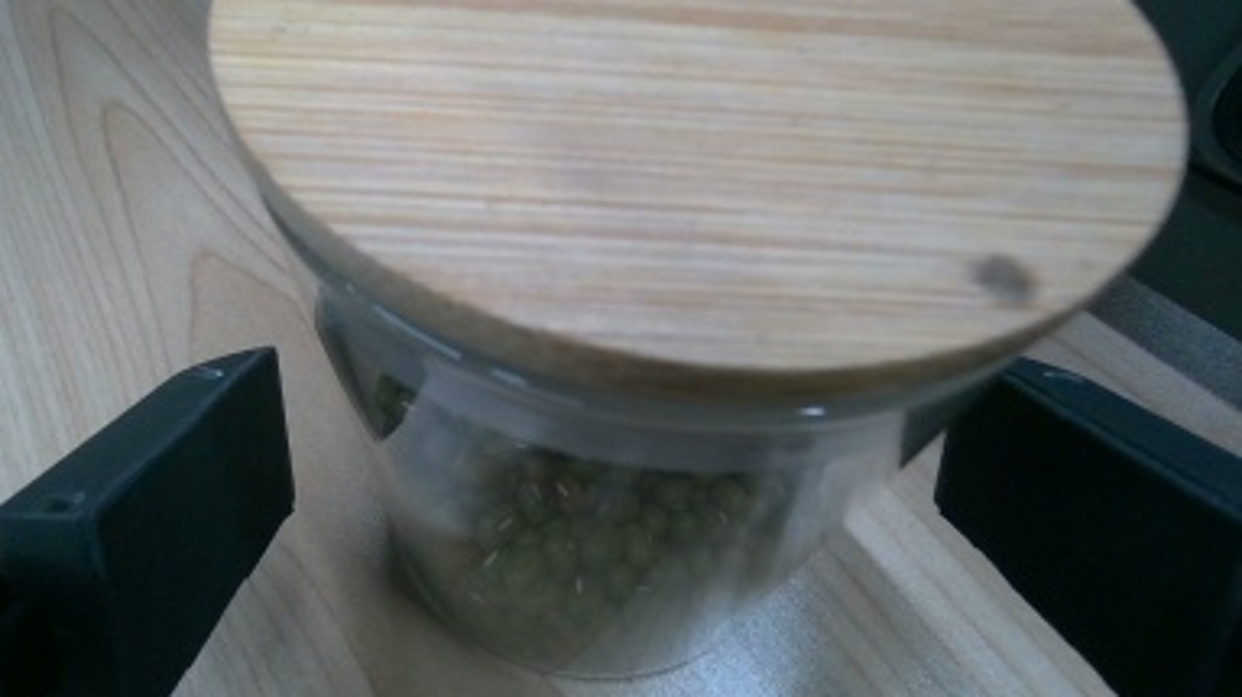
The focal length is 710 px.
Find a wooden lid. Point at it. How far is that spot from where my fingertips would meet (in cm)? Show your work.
Where the fingertips would meet: at (609, 368), depth ~ 11.2 cm
Wooden lid: at (753, 166), depth ~ 5.2 cm
Forward = object depth - fingertip depth = 5.2 - 11.2 = -6.0 cm
Right of the fingertips ~ 0.6 cm
Down from the fingertips ~ -1.8 cm
Distance = sqrt(forward**2 + right**2 + down**2) = sqrt((-6.0)**2 + 0.6**2 + (-1.8)**2) = 6.3 cm
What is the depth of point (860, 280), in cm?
4.6
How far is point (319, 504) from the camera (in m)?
0.12
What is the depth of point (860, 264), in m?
0.05
